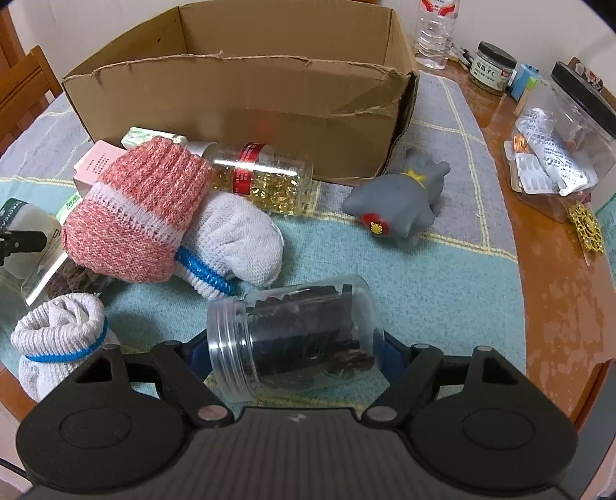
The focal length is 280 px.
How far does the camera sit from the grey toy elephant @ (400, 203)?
It's 16.2 centimeters away.
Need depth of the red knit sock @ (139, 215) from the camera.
About 12.8 centimeters.
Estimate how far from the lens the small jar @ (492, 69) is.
Roughly 29.5 centimeters.
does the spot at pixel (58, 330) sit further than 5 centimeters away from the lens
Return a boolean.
True
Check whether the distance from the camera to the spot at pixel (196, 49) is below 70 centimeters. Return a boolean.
True
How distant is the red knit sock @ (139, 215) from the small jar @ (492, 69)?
approx 51.3 centimeters
